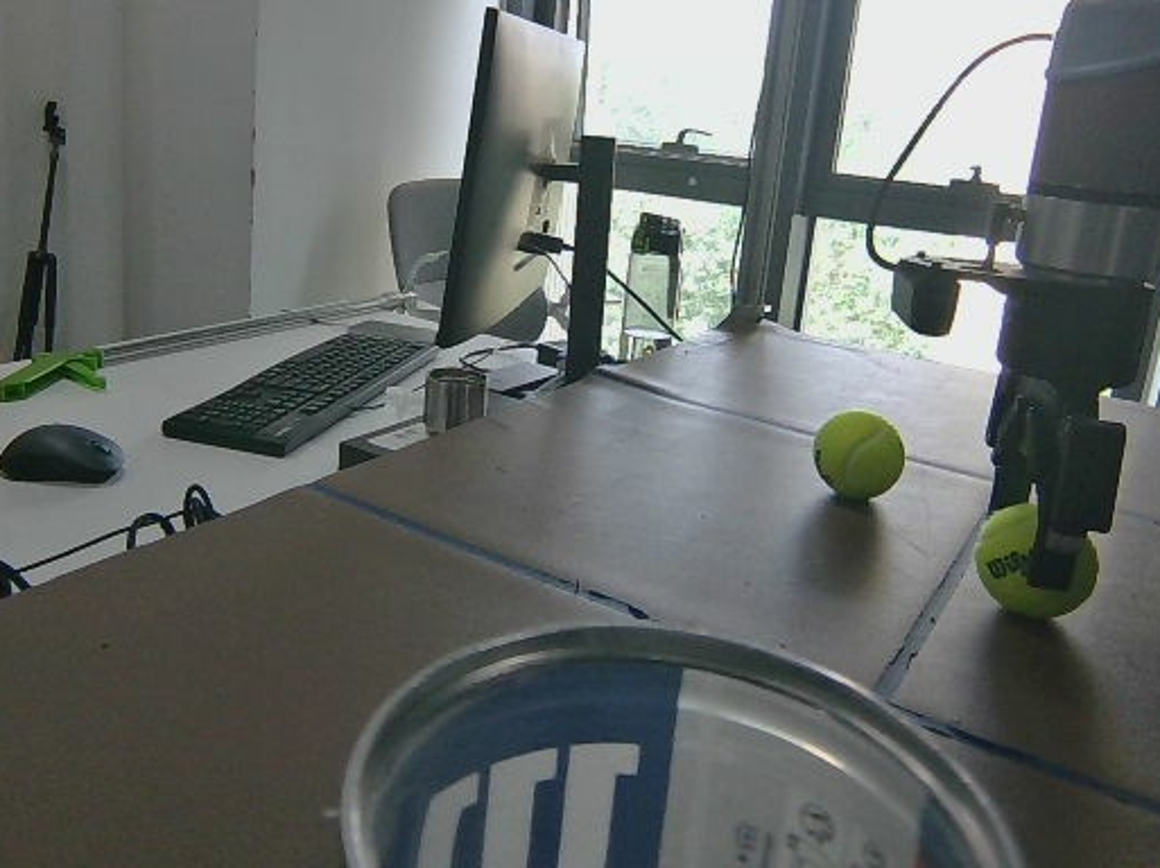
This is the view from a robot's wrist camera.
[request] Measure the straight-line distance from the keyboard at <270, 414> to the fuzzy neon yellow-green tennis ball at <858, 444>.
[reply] ~24.6in
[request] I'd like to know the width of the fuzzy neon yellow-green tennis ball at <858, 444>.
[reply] Around 2.5in across.
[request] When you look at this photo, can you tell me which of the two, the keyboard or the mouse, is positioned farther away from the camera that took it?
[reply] The keyboard is more distant.
